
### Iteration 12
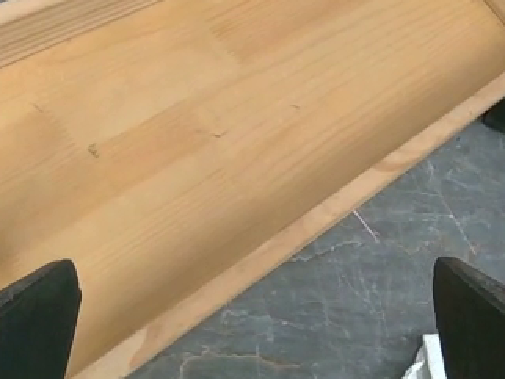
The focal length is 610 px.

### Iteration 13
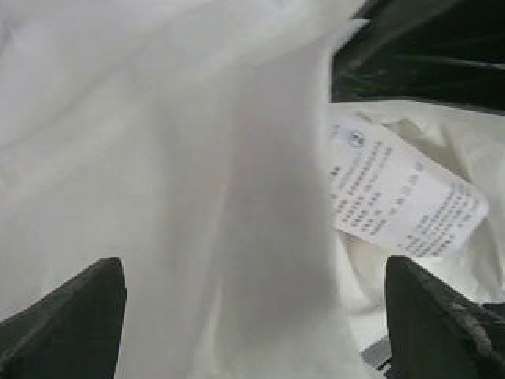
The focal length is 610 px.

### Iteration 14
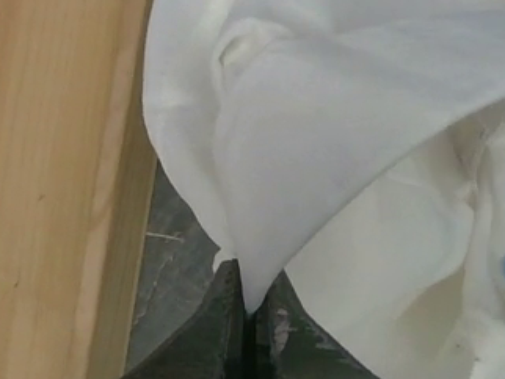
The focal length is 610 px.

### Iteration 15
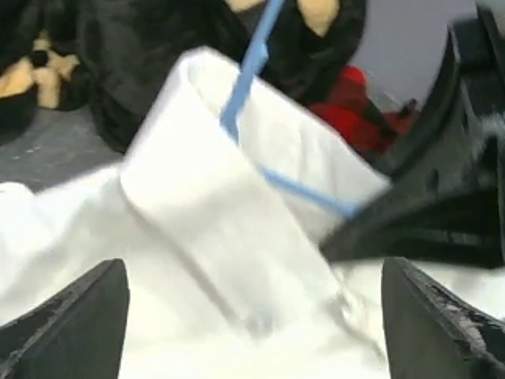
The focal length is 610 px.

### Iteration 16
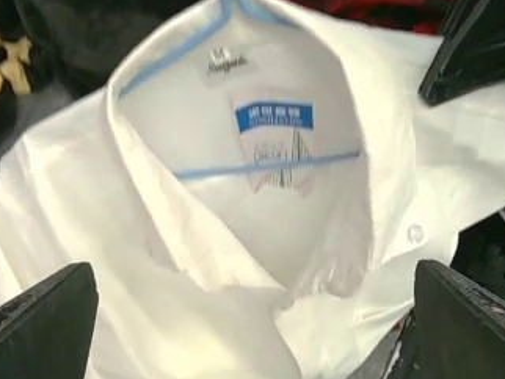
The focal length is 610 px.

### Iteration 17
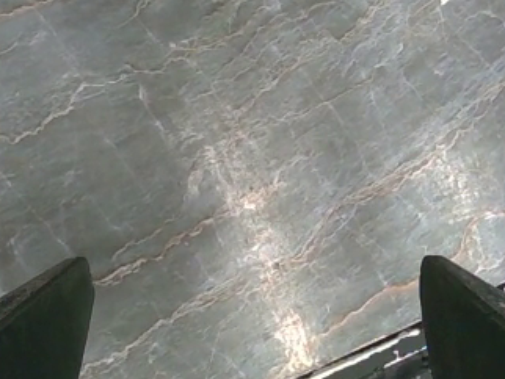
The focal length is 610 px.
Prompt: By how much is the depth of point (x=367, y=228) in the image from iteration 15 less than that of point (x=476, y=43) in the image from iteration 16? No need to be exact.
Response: 5 cm.

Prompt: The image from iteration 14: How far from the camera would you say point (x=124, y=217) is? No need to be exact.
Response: Approximately 43 cm.

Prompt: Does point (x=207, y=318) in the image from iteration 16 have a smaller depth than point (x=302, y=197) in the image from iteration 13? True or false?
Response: False.

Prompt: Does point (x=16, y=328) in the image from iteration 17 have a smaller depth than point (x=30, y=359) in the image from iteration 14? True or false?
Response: True.

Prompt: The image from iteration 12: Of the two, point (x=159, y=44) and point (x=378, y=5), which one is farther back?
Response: Point (x=378, y=5).

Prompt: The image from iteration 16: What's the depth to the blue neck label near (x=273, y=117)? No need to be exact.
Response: Approximately 35 cm.

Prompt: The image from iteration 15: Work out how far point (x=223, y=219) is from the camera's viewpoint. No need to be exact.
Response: Approximately 22 cm.

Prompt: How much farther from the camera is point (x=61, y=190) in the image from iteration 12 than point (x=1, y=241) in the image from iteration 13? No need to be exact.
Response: 19 cm.

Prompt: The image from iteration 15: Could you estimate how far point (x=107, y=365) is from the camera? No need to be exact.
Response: Approximately 13 cm.

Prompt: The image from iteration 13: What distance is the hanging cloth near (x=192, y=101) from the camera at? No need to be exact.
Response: Approximately 23 cm.

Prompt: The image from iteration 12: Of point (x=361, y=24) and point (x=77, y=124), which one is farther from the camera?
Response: Point (x=361, y=24).

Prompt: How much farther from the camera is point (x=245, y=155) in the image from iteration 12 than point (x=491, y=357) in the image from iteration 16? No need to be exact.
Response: 36 cm.

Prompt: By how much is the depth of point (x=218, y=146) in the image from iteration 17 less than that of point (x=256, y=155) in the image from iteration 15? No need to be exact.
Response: 6 cm.

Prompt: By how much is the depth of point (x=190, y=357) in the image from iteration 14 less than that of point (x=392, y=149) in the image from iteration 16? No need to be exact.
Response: 22 cm.

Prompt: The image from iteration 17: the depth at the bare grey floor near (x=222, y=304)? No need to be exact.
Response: Approximately 23 cm.

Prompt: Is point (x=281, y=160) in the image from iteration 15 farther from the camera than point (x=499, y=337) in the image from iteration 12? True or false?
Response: True.

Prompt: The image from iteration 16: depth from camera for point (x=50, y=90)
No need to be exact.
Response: Approximately 65 cm.

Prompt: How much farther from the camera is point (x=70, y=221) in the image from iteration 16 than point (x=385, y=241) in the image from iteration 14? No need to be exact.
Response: 17 cm.

